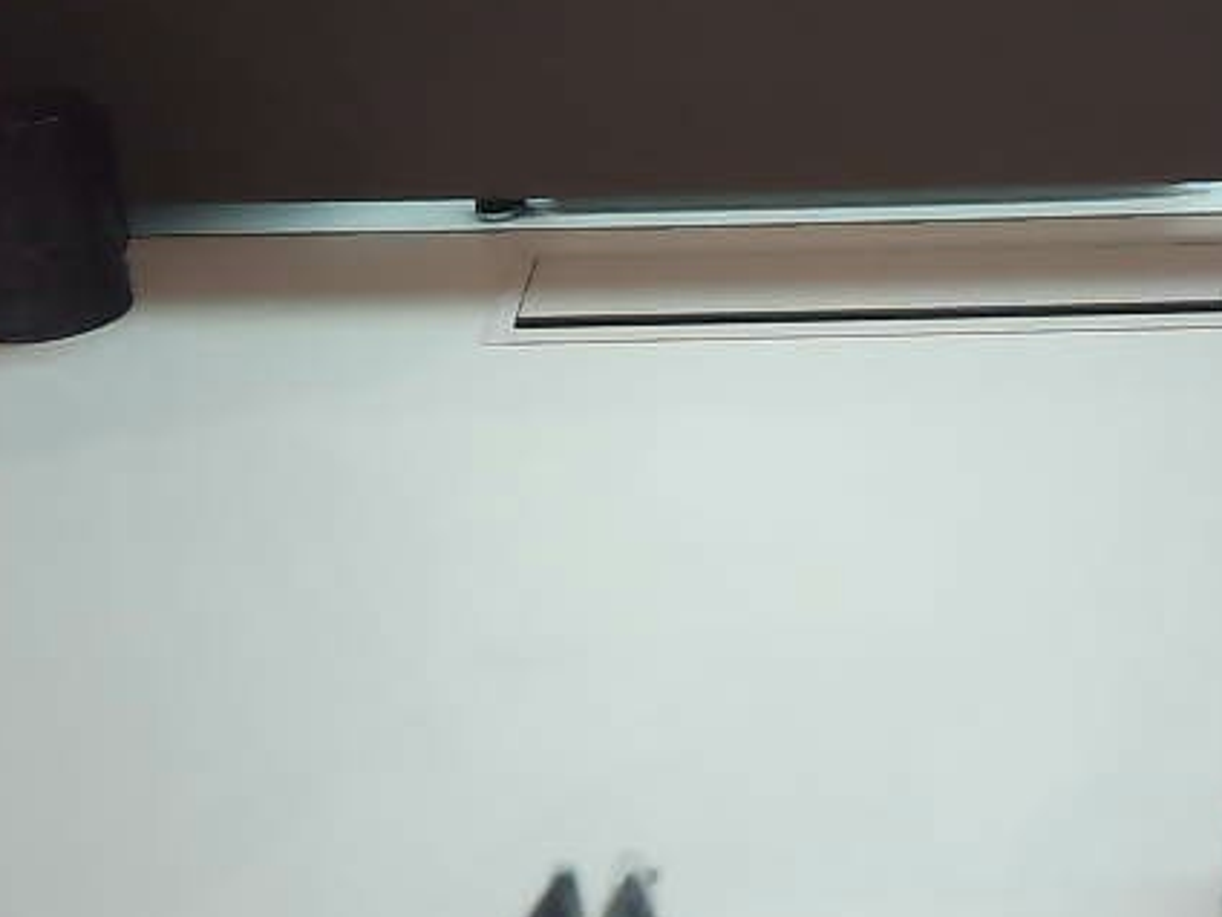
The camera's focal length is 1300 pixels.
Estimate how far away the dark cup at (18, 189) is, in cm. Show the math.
Real size: about 11.0 cm
Endpoints: (4, 95), (43, 340)
Size in the image = sqrt((43 - 4)^2 + (340 - 95)^2) = 248 px
Depth = focal length * real size / size in the image = 1300 * 11.0 / 248 = 57.7 cm
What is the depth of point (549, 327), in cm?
60.4
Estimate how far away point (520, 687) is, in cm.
37.4
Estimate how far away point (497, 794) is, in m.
0.34
